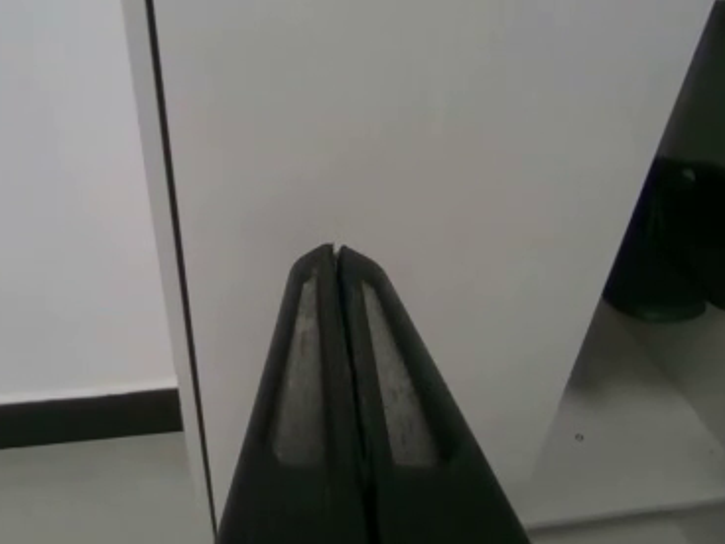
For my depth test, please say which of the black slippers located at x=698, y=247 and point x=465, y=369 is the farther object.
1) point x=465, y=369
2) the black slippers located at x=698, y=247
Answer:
2
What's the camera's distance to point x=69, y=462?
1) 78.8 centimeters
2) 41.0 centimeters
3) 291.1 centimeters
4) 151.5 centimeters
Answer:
1
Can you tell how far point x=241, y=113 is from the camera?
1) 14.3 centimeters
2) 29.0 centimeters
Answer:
2
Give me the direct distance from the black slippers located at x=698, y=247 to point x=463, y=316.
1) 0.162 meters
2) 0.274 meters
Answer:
2
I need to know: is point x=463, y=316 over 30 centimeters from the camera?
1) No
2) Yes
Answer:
2
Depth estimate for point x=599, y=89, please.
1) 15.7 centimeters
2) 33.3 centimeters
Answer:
2
